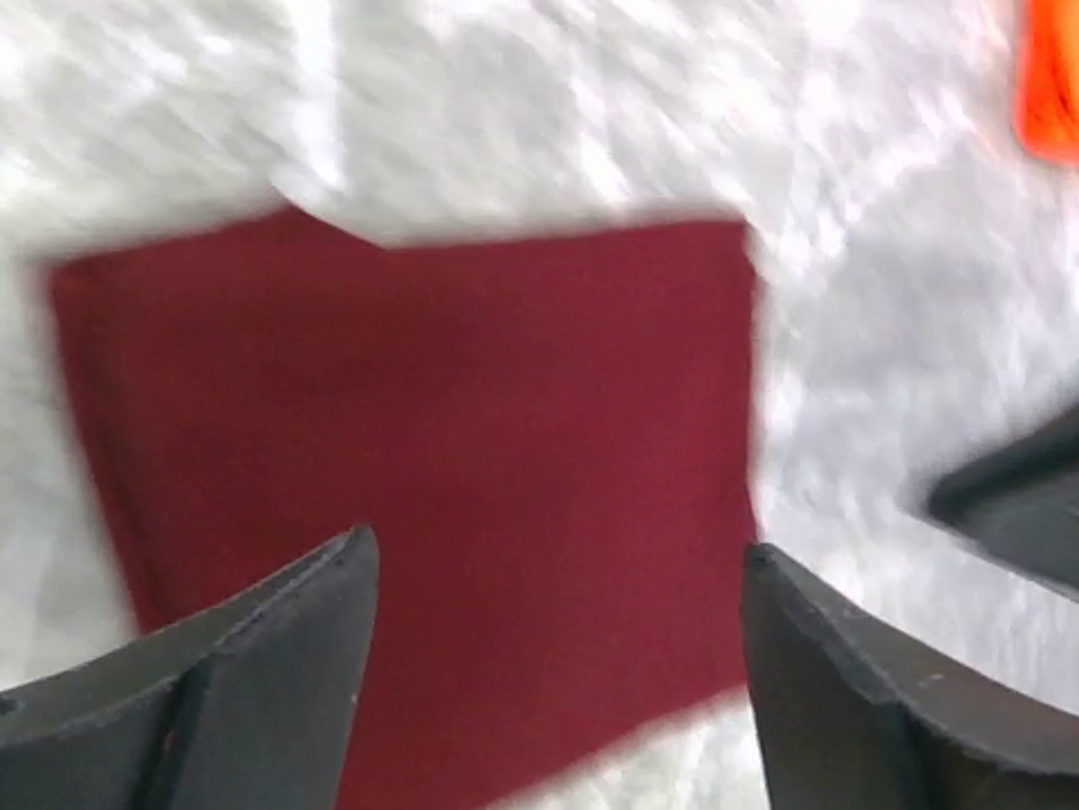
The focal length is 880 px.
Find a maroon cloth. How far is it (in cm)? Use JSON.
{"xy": [528, 407], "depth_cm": 31.9}
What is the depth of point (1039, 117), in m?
0.55
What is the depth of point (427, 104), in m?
0.29
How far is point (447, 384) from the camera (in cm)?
29.8
